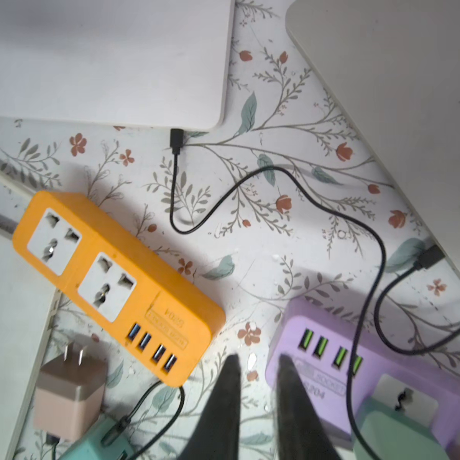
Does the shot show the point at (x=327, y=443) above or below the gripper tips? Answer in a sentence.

In the shot, the point at (x=327, y=443) is below the gripper tips.

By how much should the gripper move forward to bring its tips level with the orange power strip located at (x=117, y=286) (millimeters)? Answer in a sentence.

Looking down the gripper's axis, the fingertips are behind the orange power strip located at (x=117, y=286) by 76 millimeters.

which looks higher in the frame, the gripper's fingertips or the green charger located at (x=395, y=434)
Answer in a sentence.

The gripper's fingertips are higher in the frame.

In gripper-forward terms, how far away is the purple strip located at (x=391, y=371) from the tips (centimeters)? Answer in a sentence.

For the fingertips to be even with the purple strip located at (x=391, y=371), the arm must advance 3.7 centimeters.

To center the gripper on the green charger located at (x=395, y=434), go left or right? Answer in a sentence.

In the photo, the green charger located at (x=395, y=434) is found to the right of the gripper.

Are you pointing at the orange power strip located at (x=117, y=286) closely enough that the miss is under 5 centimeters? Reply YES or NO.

NO

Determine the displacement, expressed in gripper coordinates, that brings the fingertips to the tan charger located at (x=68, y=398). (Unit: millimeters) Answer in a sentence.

The fingertips will meet the tan charger located at (x=68, y=398) after a gripper-frame move of 139 millimeters left, 101 millimeters down and 52 millimeters forward.

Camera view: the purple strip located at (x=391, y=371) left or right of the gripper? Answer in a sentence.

The side of the gripper that the purple strip located at (x=391, y=371) is on is the right.

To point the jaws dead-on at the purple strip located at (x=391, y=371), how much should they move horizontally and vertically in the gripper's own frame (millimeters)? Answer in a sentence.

The in-plane displacement from the gripper axis to the purple strip located at (x=391, y=371) amounts to 77 millimeters right and 50 millimeters down.

